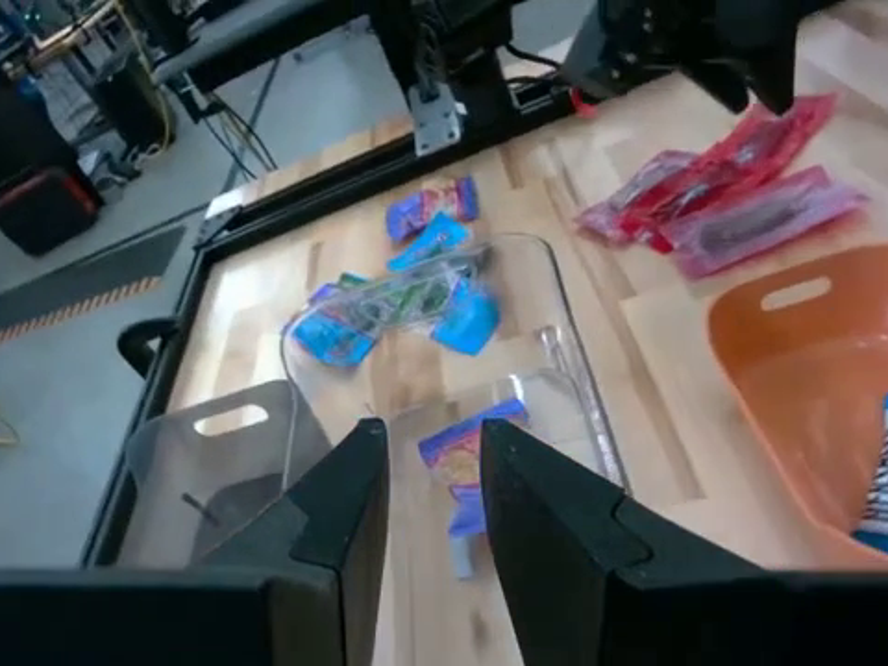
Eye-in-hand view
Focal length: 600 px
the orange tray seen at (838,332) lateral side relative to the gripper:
right
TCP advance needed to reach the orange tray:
20 centimetres
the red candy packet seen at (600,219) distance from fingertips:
42 centimetres
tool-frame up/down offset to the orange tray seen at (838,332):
down: 5 centimetres
